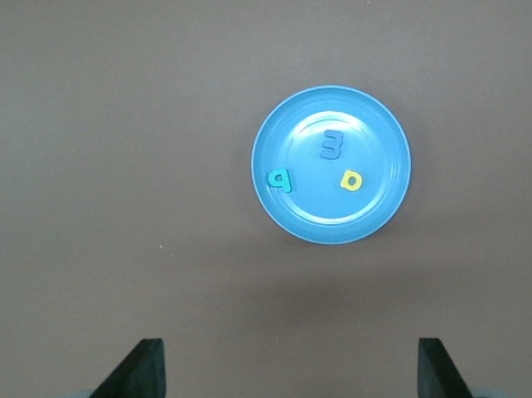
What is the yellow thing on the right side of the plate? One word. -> Letter
What's the approach distance from the fingertips to the blue plate at (375, 134) in cm? Tell me briefly. -> 39.0 centimetres from the fingertips.
What horizontal-and-vertical displacement aligns the gripper with the blue plate at (375, 134) in cm? Tell me briefly. -> Shift it 8.0 centimetres right and 9.3 centimetres up.
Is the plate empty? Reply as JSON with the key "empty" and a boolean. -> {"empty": false}
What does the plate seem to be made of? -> Shiny plastic
